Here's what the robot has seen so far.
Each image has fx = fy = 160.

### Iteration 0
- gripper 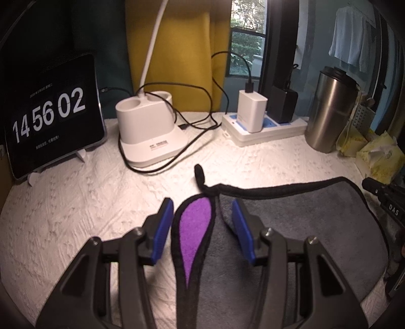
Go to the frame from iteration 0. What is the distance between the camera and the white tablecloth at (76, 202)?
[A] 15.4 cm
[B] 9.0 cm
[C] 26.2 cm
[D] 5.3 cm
A
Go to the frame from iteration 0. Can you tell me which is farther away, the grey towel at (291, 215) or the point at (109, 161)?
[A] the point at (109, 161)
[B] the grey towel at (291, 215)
A

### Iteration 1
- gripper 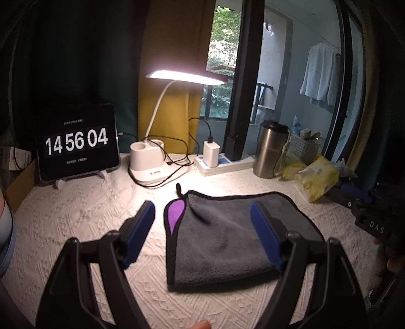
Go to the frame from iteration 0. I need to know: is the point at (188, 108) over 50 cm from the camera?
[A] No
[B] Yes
A
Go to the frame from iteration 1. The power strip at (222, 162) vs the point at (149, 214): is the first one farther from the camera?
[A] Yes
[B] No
A

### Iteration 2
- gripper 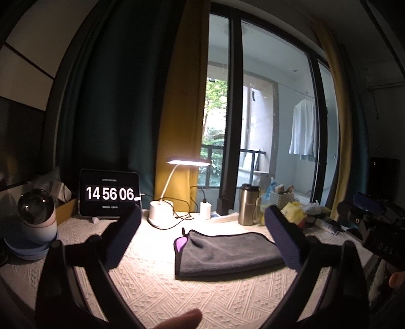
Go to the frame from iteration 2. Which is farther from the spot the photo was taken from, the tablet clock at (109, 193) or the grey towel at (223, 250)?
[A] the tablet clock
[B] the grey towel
A

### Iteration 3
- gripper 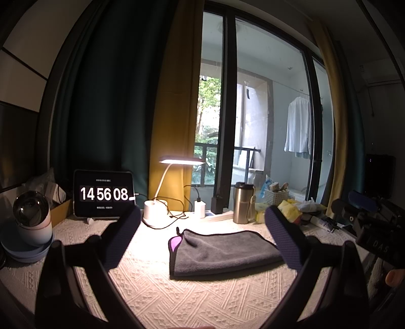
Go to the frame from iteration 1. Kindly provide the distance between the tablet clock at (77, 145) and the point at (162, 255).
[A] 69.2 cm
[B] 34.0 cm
B
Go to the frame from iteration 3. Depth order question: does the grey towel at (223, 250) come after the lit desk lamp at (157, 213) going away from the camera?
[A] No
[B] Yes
A
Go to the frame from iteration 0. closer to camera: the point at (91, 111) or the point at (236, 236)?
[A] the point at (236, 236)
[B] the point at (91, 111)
A
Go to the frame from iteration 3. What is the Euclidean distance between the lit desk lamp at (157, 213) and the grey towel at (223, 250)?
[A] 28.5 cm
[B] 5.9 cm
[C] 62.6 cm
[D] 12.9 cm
A
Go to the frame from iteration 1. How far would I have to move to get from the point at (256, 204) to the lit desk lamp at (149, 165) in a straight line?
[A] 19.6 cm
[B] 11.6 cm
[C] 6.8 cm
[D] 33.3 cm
D
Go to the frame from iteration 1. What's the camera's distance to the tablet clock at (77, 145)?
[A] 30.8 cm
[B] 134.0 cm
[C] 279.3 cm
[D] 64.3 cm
A
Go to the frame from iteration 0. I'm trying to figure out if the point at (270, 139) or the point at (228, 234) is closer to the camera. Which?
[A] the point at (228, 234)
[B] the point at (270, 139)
A
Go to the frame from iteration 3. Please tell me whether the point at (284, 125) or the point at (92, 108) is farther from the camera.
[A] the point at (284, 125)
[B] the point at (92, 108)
A
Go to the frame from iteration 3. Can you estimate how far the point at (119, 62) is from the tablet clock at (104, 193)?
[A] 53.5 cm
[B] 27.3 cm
A
